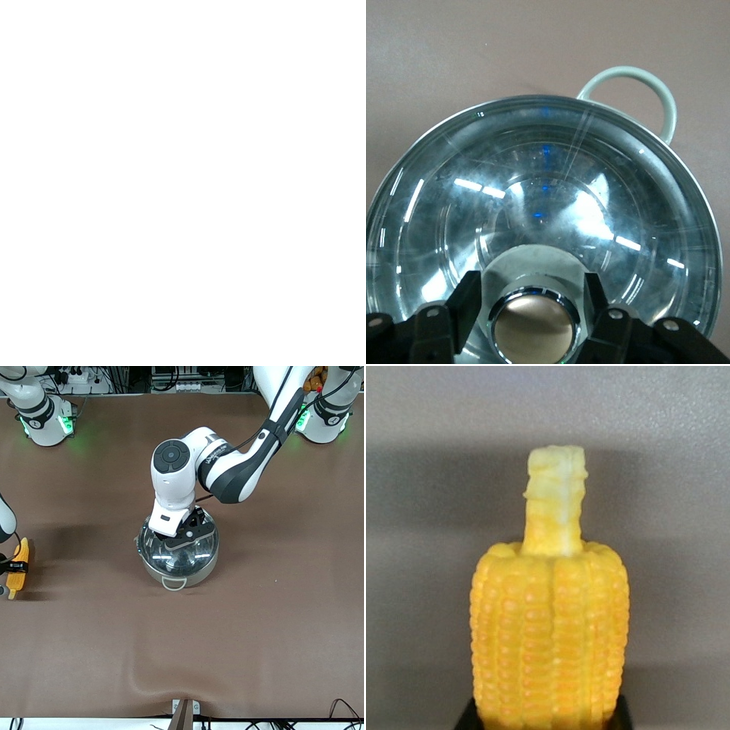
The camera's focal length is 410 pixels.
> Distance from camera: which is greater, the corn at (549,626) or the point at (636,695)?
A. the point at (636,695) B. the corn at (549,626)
A. the point at (636,695)
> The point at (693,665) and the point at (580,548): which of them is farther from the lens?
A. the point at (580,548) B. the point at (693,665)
B. the point at (693,665)
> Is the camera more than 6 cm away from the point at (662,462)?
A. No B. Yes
B. Yes
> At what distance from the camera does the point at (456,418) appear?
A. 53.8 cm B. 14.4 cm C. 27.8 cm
B. 14.4 cm
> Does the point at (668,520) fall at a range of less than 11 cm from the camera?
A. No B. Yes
A. No
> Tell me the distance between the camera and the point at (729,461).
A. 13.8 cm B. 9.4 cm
A. 13.8 cm
